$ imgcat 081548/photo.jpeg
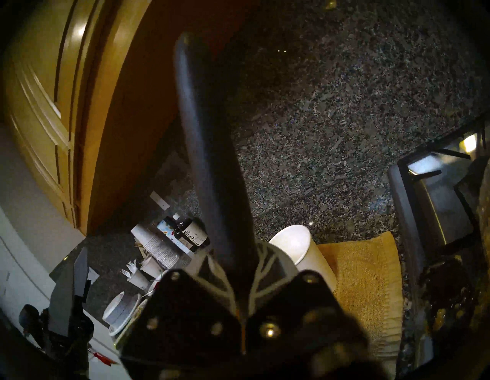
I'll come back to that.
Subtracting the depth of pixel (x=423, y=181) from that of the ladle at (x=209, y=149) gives -18.6 centimeters.
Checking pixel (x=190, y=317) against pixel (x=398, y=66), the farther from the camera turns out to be pixel (x=398, y=66).
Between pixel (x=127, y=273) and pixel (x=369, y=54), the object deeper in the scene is pixel (x=127, y=273).
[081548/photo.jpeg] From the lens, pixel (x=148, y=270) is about 98.0 centimeters away.
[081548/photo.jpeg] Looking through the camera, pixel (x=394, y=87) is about 32.0 centimeters away.
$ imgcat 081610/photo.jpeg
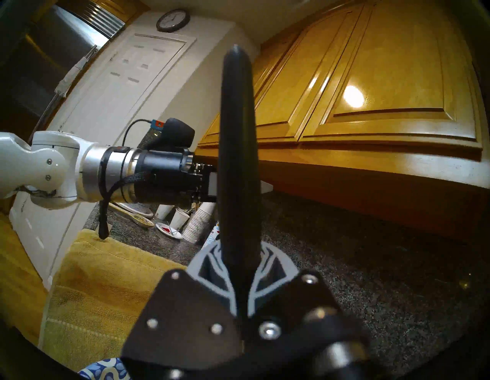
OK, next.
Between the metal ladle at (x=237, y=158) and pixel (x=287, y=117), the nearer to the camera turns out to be the metal ladle at (x=237, y=158).
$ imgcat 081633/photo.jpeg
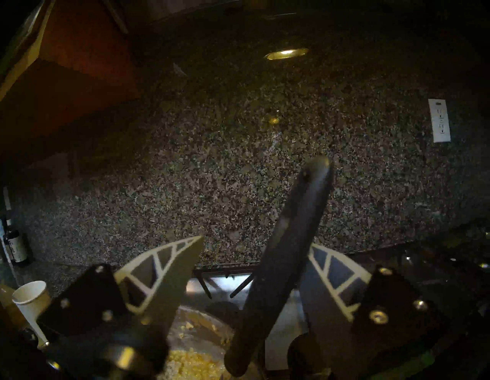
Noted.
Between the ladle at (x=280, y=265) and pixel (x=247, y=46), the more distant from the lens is pixel (x=247, y=46).
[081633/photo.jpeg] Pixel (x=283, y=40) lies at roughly 37.5 centimeters from the camera.
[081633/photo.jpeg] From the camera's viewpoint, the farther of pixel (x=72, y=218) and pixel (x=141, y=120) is pixel (x=72, y=218).
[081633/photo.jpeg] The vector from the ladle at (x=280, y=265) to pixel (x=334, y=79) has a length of 45.1 centimeters.
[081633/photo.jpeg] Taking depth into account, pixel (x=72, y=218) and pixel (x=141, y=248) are 26.9 centimeters apart.
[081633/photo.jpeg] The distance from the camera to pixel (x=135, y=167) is 46.1 centimeters.
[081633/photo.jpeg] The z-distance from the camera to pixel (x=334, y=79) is 38.0 centimeters.
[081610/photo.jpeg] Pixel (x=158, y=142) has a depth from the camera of 22.8 centimeters.
